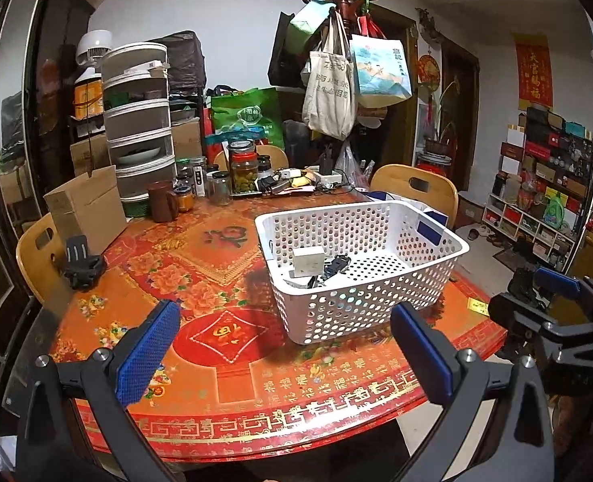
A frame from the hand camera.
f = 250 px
How far away does the spot at pixel [359, 147] sit from the point where this was shot? 48 inches
How far from the camera would you say the spot at pixel [286, 113] is? 56 inches
The spot at pixel [416, 192] nearer to the lens than the spot at pixel [96, 347]? no
Under 20 inches from the camera, the spot at pixel [216, 372]? yes
